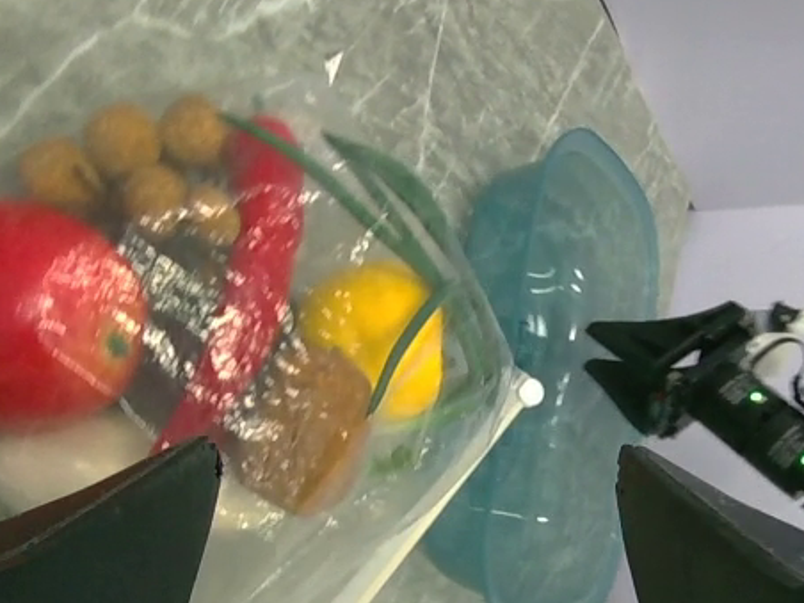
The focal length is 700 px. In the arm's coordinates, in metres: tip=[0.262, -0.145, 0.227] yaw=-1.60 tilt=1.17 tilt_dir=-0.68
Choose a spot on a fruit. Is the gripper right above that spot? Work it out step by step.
Fruit: pixel (9, 308)
Spot straight below the gripper: (79, 411)
Gap right in the image ≈ -0.020 m
Gap up in the image ≈ 0.033 m
Image right, in the arm's axes = (cos(yaw), sin(yaw)) = (cos(-1.60), sin(-1.60)) = (-0.029, -1.000)
Image up, in the arm's axes = (-sin(yaw), cos(yaw)) = (1.000, -0.029)
Move = gap right * image right + gap up * image up = -0.020 * (-0.029, -1.000) + 0.033 * (1.000, -0.029) = (0.034, 0.019) m
Target = tip + move = (0.262, -0.145) + (0.034, 0.019) = (0.296, -0.126) m
Distance to move = sqrt(0.034^2 + 0.019^2) = 0.039 m
Lined up (within 0.02 m)? 0.039 >= 0.02, so no
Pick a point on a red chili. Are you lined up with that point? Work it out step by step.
Red chili: pixel (265, 180)
Spot straight below the gripper: (79, 411)
Gap right in the image ≈ 0.068 m
Gap up in the image ≈ 0.086 m
Image right, in the arm's axes = (cos(yaw), sin(yaw)) = (cos(-1.60), sin(-1.60)) = (-0.029, -1.000)
Image up, in the arm's axes = (-sin(yaw), cos(yaw)) = (1.000, -0.029)
Move = gap right * image right + gap up * image up = 0.068 * (-0.029, -1.000) + 0.086 * (1.000, -0.029) = (0.084, -0.070) m
Target = tip + move = (0.262, -0.145) + (0.084, -0.070) = (0.346, -0.215) m
Distance to move = sqrt(0.084^2 + (-0.070)^2) = 0.109 m
Lined up (within 0.02 m)? 0.109 >= 0.02, so no
